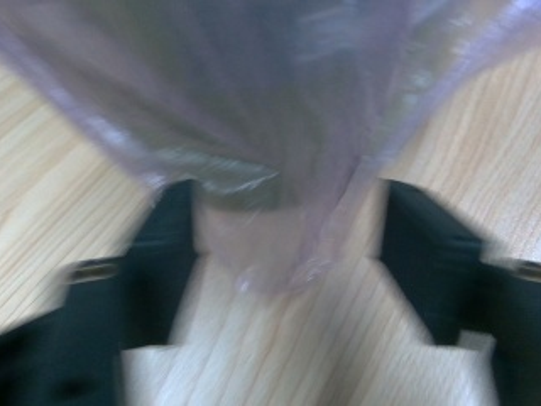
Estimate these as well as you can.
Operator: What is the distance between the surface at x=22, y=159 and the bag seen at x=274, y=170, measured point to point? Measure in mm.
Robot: 145 millimeters
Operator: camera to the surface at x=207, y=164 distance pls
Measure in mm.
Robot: 172 millimeters
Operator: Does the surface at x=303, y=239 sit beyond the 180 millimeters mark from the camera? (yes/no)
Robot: no
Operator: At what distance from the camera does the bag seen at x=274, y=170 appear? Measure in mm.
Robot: 164 millimeters
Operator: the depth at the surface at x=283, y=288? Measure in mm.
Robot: 136 millimeters
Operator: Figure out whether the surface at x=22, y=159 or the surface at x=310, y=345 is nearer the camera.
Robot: the surface at x=310, y=345
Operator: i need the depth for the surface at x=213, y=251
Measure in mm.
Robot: 144 millimeters
